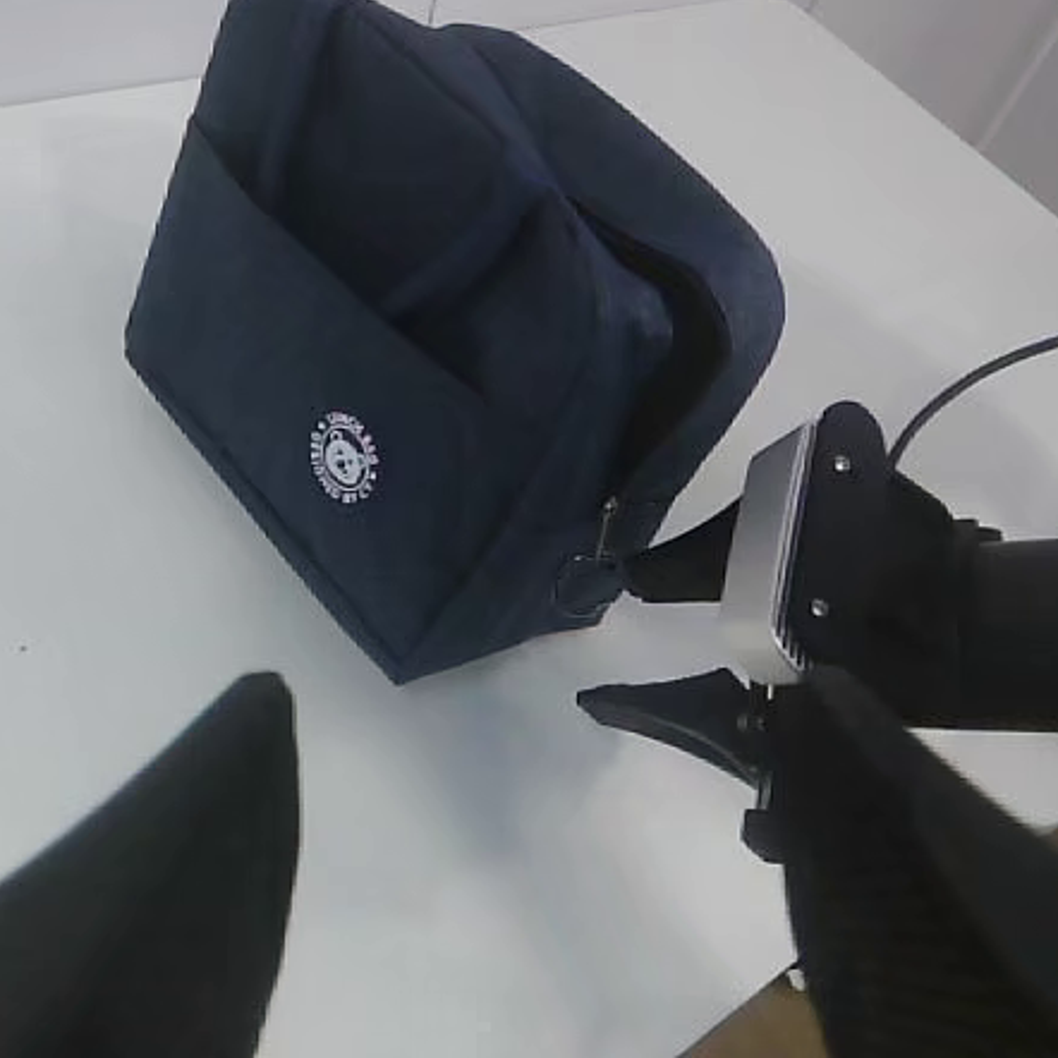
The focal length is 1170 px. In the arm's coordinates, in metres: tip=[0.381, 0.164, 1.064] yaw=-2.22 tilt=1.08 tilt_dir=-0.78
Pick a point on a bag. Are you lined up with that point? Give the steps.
Bag: at (453, 321)
Spot straight below the gripper: below the picture
Offset right in the picture: about 0.015 m
Offset up in the picture: about 0.228 m
Picture right, in the arm's axes = (cos(yaw), sin(yaw)) = (cos(-2.22), sin(-2.22)) = (-0.605, -0.797)
Picture up, in the arm's axes = (-sin(yaw), cos(yaw)) = (0.797, -0.605)
Move = offset right * picture right + offset up * picture up = 0.015 * (-0.605, -0.797) + 0.228 * (0.797, -0.605) = (0.173, -0.150) m
Goal = tip + move = (0.381, 0.164) + (0.173, -0.150) = (0.554, 0.014) m
Distance to move = sqrt(0.173^2 + (-0.150)^2) = 0.229 m
Lined up (within 0.02 m)? 0.229 >= 0.02, so no
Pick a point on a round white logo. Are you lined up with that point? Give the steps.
Round white logo: at (345, 458)
Spot straight below the gripper: below the picture
Offset right in the picture: about -0.009 m
Offset up in the picture: about 0.218 m
Picture right, in the arm's axes = (cos(yaw), sin(yaw)) = (cos(-2.22), sin(-2.22)) = (-0.605, -0.797)
Picture up, in the arm's axes = (-sin(yaw), cos(yaw)) = (0.797, -0.605)
Move = offset right * picture right + offset up * picture up = -0.009 * (-0.605, -0.797) + 0.218 * (0.797, -0.605) = (0.179, -0.125) m
Goal = tip + move = (0.381, 0.164) + (0.179, -0.125) = (0.560, 0.039) m
Distance to move = sqrt(0.179^2 + (-0.125)^2) = 0.218 m
Lined up (within 0.02 m)? 0.218 >= 0.02, so no
